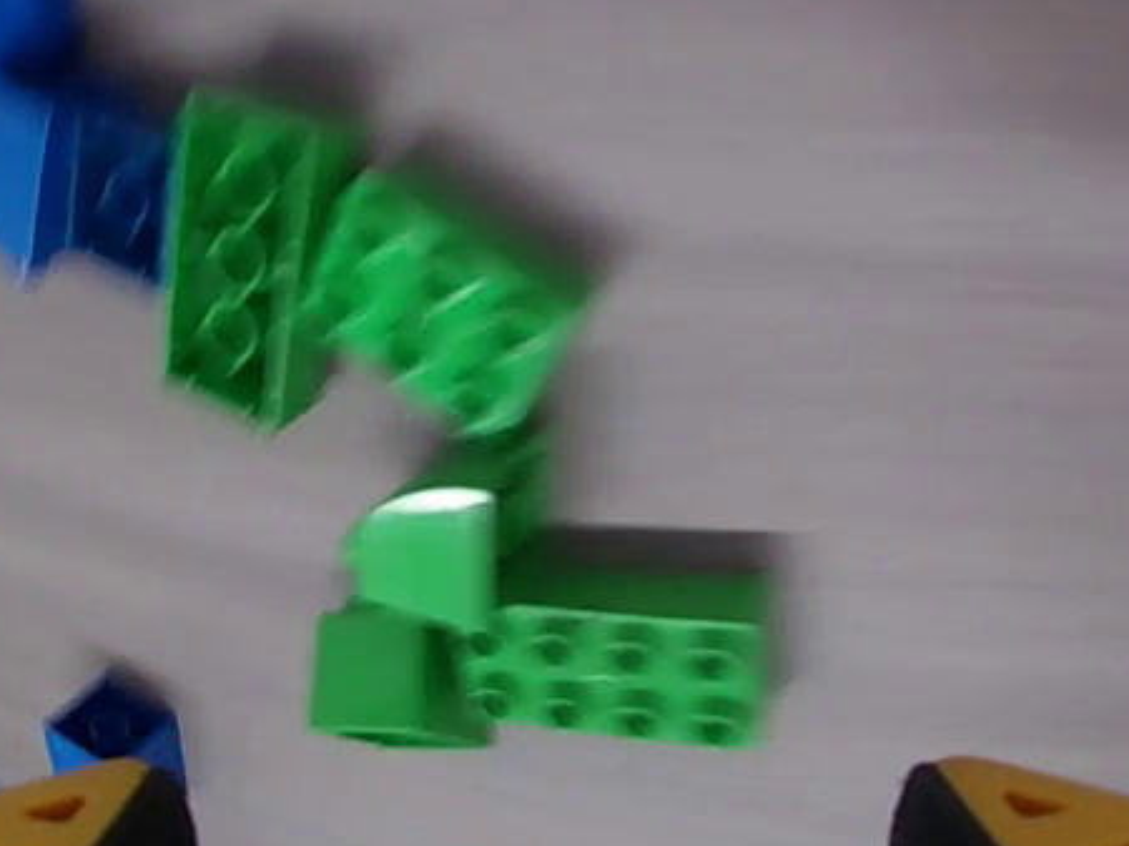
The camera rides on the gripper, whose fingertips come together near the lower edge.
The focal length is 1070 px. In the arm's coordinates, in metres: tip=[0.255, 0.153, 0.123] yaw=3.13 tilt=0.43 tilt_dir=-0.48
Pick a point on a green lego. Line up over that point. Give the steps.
Green lego: pixel (382, 689)
Where the gripper would land: (808, 416)
Error right in the image ≈ -0.081 m
Error up in the image ≈ -0.067 m
Image right, in the arm's axes = (cos(yaw), sin(yaw)) = (cos(3.13), sin(3.13)) = (-1.000, 0.012)
Image up, in the arm's axes = (-sin(yaw), cos(yaw)) = (-0.012, -1.000)
Move = error right · image right + error up · image up = -0.081 · (-1.000, 0.012) + (-0.067) · (-0.012, -1.000) = (0.082, 0.066) m
Target = tip + move = (0.255, 0.153) + (0.082, 0.066) = (0.337, 0.219) m
Length of the move = √(0.082² + 0.066²) = 0.105 m
Already lined up (within 0.02 m)? 0.105 ≥ 0.02, so no
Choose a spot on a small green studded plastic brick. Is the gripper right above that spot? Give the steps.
Small green studded plastic brick: pixel (257, 179)
Where the gripper would land: (808, 416)
Error right in the image ≈ -0.099 m
Error up in the image ≈ 0.042 m
Image right, in the arm's axes = (cos(yaw), sin(yaw)) = (cos(3.13), sin(3.13)) = (-1.000, 0.012)
Image up, in the arm's axes = (-sin(yaw), cos(yaw)) = (-0.012, -1.000)
Move = error right · image right + error up · image up = -0.099 · (-1.000, 0.012) + 0.042 · (-0.012, -1.000) = (0.098, -0.043) m
Target = tip + move = (0.255, 0.153) + (0.098, -0.043) = (0.353, 0.110) m
Length of the move = √(0.098² + (-0.043)²) = 0.107 m
Lined up (within 0.02 m)? 0.107 ≥ 0.02, so no
